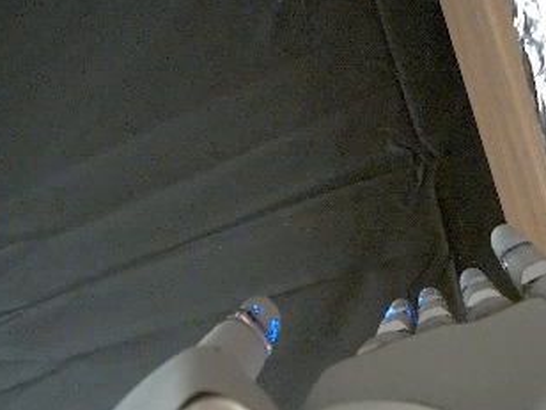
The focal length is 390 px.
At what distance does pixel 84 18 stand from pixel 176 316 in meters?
0.471

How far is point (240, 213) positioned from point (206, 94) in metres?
0.173

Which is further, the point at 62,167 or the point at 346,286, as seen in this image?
the point at 62,167

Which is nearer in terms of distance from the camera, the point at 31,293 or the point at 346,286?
the point at 346,286

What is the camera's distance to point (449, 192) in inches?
19.13

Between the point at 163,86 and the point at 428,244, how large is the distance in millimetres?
444

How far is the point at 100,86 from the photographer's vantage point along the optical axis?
702mm

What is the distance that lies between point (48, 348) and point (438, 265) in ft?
1.834

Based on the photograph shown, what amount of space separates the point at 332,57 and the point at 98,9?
39.8 centimetres

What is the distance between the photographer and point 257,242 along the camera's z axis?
0.555 m

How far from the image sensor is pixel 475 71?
1.353ft

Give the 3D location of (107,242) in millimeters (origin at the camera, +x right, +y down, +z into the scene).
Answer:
(-226, 52, 642)

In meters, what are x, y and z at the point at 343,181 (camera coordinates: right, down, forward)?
(0.098, -0.028, 0.530)

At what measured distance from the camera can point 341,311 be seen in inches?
19.68

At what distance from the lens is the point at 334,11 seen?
0.574m

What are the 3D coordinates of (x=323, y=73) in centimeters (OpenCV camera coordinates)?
(7.5, -16.9, 56.4)

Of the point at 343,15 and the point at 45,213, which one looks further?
the point at 45,213

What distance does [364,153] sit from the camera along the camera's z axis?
0.527 metres

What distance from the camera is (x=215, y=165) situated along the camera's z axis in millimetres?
598

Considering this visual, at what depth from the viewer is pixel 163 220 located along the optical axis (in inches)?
24.15

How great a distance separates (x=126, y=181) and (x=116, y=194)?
23mm

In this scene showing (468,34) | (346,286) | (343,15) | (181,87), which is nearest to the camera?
(468,34)

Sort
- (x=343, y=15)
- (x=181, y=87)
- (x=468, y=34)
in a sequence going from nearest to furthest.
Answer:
(x=468, y=34) < (x=343, y=15) < (x=181, y=87)
